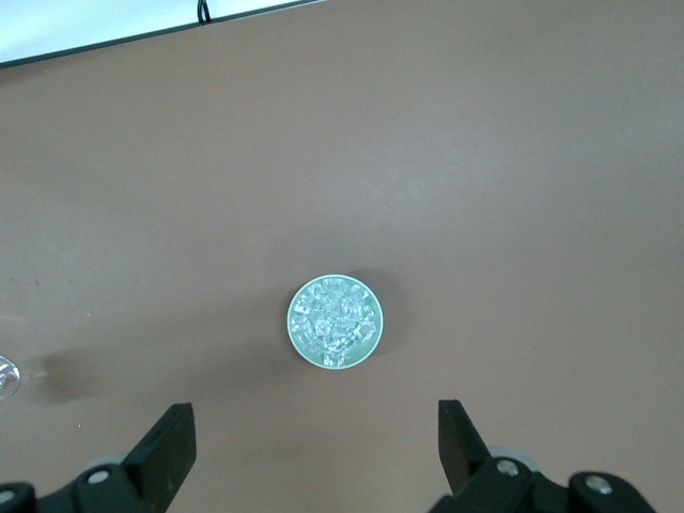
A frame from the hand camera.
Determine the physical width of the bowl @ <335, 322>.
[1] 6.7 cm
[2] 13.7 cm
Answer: 2
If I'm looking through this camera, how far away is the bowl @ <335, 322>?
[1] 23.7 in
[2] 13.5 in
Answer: 1
